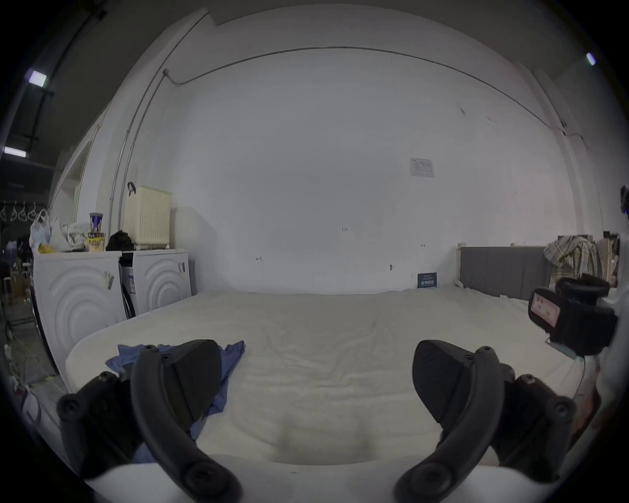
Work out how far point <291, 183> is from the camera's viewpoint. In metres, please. 1.335 metres.
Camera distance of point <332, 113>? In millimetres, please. 1293 millimetres.
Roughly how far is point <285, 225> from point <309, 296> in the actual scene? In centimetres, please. 53.9 centimetres.
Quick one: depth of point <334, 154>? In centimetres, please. 130.3 centimetres.
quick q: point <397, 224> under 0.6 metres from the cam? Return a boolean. False
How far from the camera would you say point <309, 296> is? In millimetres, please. 1194 millimetres.
